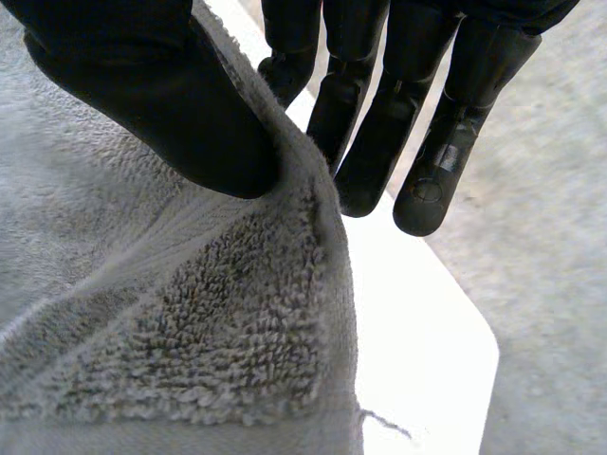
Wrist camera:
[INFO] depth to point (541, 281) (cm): 58.6
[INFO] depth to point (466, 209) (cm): 61.6
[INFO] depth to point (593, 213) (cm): 52.2
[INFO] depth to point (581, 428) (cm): 62.2
